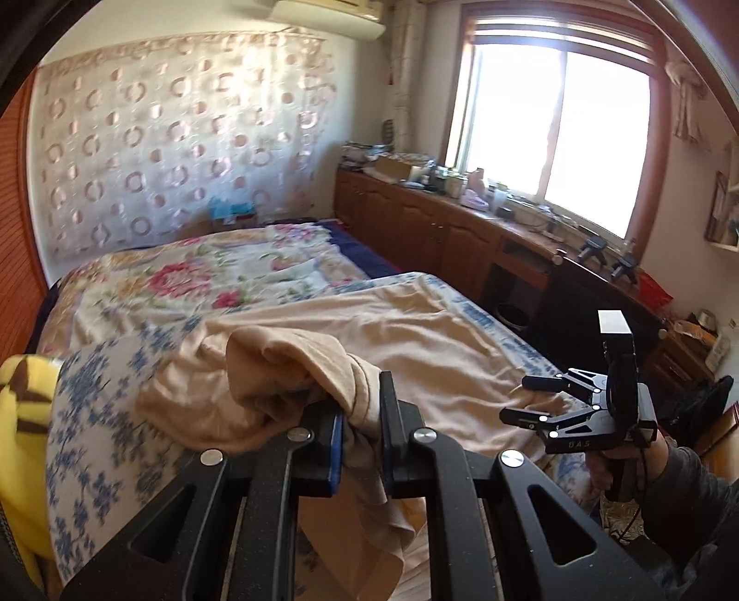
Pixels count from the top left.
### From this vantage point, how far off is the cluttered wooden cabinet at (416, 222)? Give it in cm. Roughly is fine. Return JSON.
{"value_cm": 165}

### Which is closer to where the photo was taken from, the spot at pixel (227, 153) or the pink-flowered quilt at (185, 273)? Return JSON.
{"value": "pink-flowered quilt at (185, 273)"}

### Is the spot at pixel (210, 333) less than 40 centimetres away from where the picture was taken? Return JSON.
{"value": true}

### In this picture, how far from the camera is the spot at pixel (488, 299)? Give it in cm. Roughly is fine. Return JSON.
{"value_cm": 148}

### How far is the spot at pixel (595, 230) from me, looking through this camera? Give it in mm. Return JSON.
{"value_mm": 1163}

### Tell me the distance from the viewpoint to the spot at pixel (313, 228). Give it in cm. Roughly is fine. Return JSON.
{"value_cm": 146}

